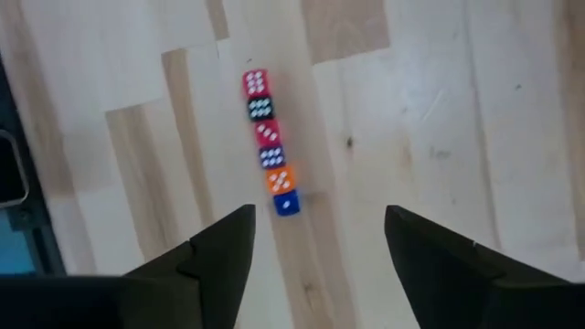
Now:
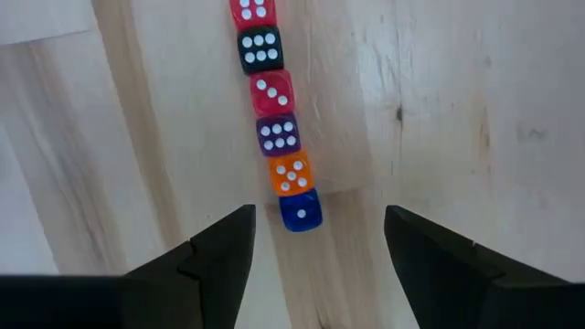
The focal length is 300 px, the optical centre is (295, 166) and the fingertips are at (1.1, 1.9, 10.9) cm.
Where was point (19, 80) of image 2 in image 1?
[126, 129]
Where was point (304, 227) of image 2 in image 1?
[289, 212]
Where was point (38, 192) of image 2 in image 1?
[131, 197]
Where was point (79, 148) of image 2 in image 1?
[156, 169]
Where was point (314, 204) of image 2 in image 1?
[295, 198]
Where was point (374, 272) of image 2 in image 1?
[339, 247]
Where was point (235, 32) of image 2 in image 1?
[246, 97]
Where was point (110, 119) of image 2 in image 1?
[174, 151]
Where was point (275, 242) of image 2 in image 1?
[272, 223]
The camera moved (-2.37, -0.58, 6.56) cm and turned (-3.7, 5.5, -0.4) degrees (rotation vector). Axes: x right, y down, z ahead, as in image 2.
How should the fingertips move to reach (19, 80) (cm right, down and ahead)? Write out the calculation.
In image 1: (126, 129)
Lens distortion: small
Corrected for the turn = (126, 129) rotated by (3.7, -5.5, 0.4) degrees = (84, 105)
Parallax in x = 84 - 19 = 65 px
Pixels from centre = 84 - 295 = -211 px
Depth = (focal length × move right - pixels from centre × move ahead) / parallax = (300 × (-2.37) - (-211) × 6.56) / 65 = (-711 - (-1384.16)) / 65 = 673.16 / 65 = 10.4 cm
Right of the camera = (x - centre x) × depth / focal length = (19 - 295) × 10.4 / 300 = -9.6 cm
Down from the camera = (y - centre y) × depth / focal length = (80 - 166) × 10.4 / 300 = -3.0 cm
From the fingertips = (right, down, depth) - fingertips = (-9.6, -3.0, 10.4) - (1.1, 1.9, 10.9) = (-10.7, -4.9, -0.5) cm
Between the fingers? no
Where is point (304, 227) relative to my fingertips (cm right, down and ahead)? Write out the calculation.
In image 1: (289, 212)
Lens distortion: small
Corrected for the turn = (289, 212) rotated by (3.7, -5.5, 0.4) degrees = (260, 192)
Parallax in x = 260 - 304 = -44 px
Pixels from centre = 260 - 295 = -35 px
Depth = (focal length × move right - pixels from centre × move ahead) / parallax = (300 × (-2.37) - (-35) × 6.56) / (-44) = (-711 - (-229.6)) / (-44) = -481.4 / (-44) = 10.9 cm
Right of the camera = (x - centre x) × depth / focal length = (304 - 295) × 10.9 / 300 = 0.3 cm
Down from the camera = (y - centre y) × depth / focal length = (227 - 166) × 10.9 / 300 = 2.2 cm
From the fingertips = (right, down, depth) - fingertips = (0.3, 2.2, 10.9) - (1.1, 1.9, 10.9) = (-0.8, 0.3, 0.0) cm
Between the fingers? yes
